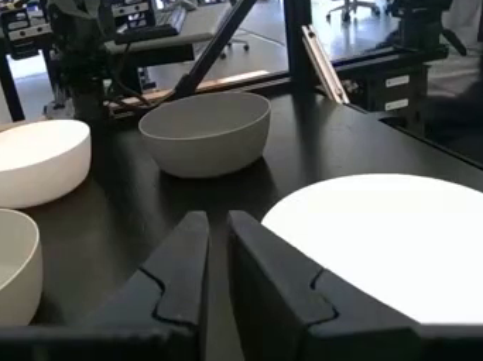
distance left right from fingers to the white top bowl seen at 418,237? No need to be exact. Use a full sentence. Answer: The lateral shift required before the jaws line up with the white top bowl seen at 418,237 is 6 inches right.
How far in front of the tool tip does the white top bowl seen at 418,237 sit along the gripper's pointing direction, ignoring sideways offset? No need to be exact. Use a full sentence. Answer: The white top bowl seen at 418,237 lies ahead of the gripper tips, along the gripper axis, by 7 inches.
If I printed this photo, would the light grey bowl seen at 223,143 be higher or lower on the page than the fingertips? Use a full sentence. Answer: In the photo, the light grey bowl seen at 223,143 appears higher than the fingertips.
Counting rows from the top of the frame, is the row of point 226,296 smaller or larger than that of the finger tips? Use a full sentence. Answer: The row number is larger for point 226,296.
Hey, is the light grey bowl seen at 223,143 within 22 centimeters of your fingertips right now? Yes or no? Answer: no
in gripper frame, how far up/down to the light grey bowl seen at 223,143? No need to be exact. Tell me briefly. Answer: You'd move 4 inches down.
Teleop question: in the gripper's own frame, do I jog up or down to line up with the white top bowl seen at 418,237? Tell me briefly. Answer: You'd move down.
